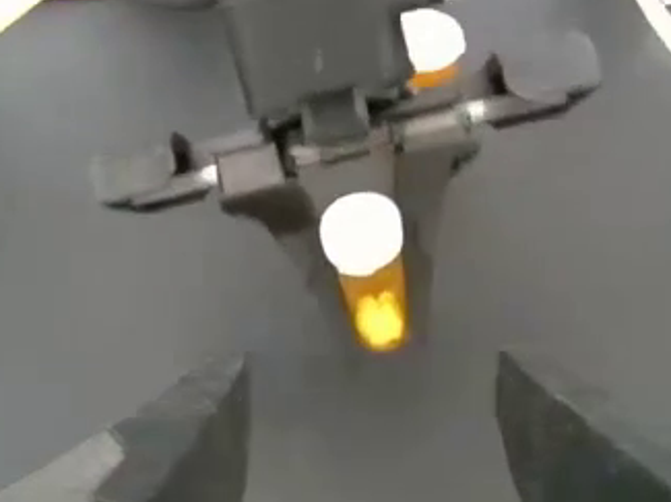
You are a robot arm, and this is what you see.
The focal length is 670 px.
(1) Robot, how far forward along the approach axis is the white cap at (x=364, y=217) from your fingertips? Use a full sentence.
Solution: The white cap at (x=364, y=217) lies ahead of the gripper tips, along the gripper axis, by 11.6 cm.
